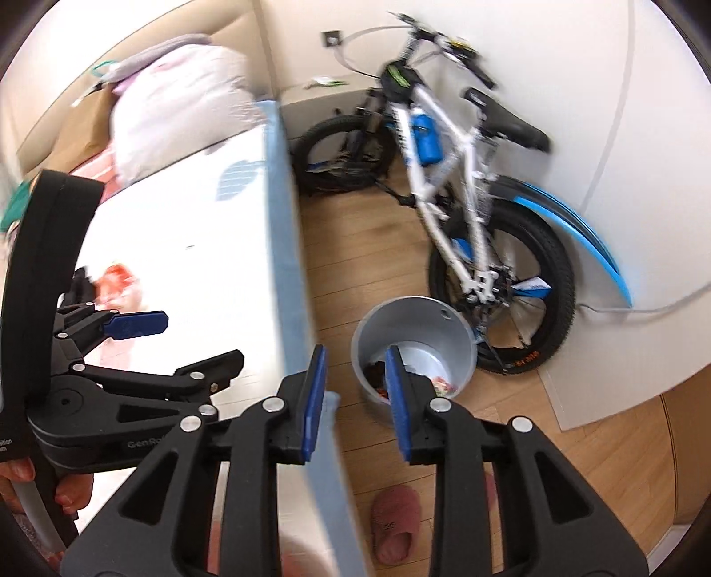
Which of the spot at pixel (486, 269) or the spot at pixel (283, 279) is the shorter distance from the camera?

the spot at pixel (283, 279)

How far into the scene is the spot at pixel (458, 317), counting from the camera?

49.2 centimeters

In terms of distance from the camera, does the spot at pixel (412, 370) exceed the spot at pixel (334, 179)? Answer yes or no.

no

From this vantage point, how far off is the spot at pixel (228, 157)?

56.1 centimeters

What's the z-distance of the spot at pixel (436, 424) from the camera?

7.4 centimeters

